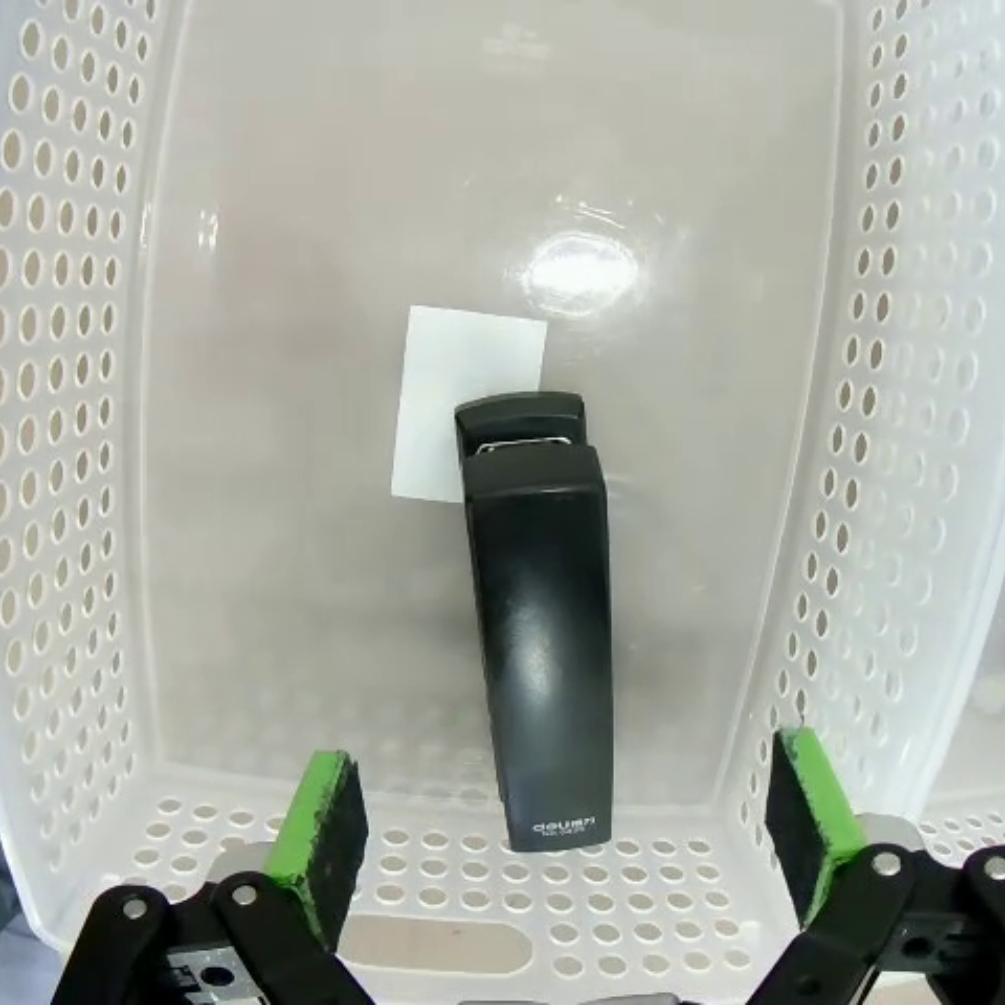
(1) Depth reading at the black stapler at (532, 627) in centimeters?
Solution: 15.7 centimetres
(2) How wide must the gripper open to fit around the black stapler at (532, 627) in centimeters?
Solution: 2.7 centimetres
